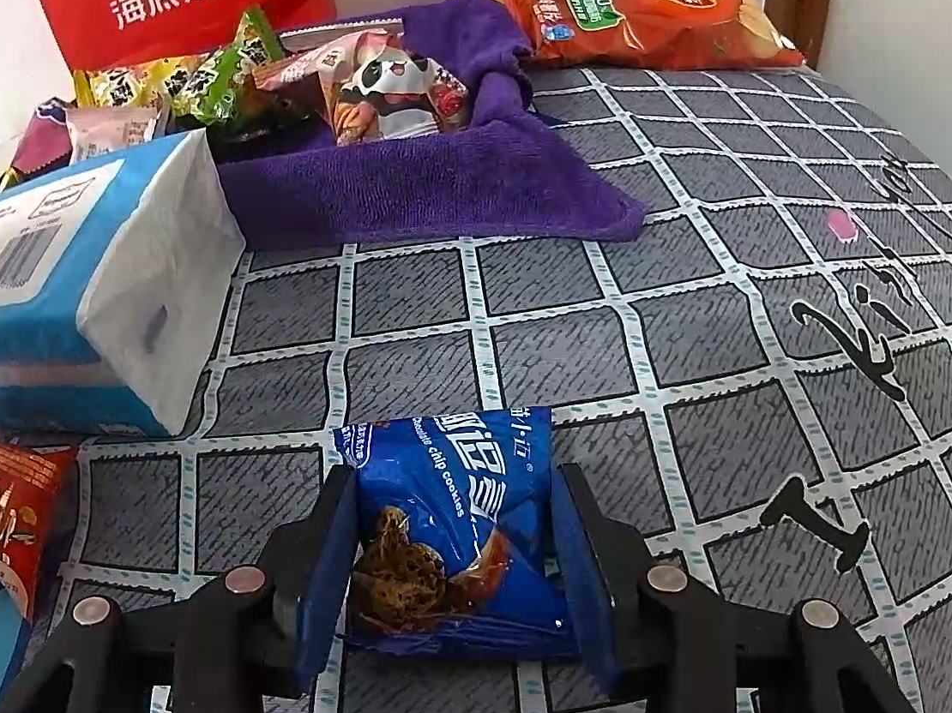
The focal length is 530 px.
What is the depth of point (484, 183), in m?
0.17
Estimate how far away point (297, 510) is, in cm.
12.5
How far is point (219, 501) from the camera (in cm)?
12.7
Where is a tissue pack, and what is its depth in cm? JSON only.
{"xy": [70, 297], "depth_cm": 10.5}
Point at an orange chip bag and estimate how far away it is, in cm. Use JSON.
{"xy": [585, 7], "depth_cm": 26.7}
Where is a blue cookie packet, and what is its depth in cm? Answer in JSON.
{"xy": [447, 576], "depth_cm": 10.0}
